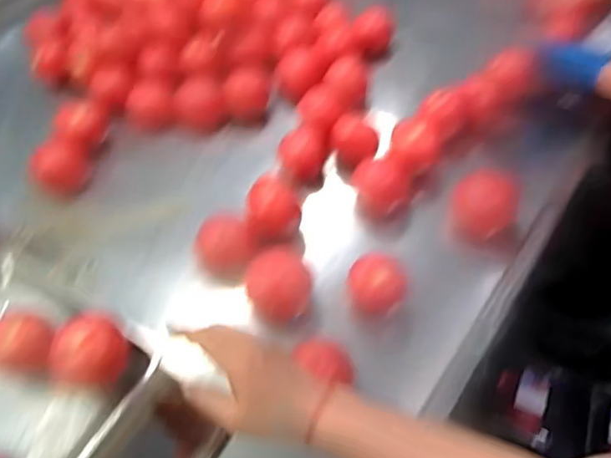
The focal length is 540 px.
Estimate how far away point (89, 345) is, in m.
0.494
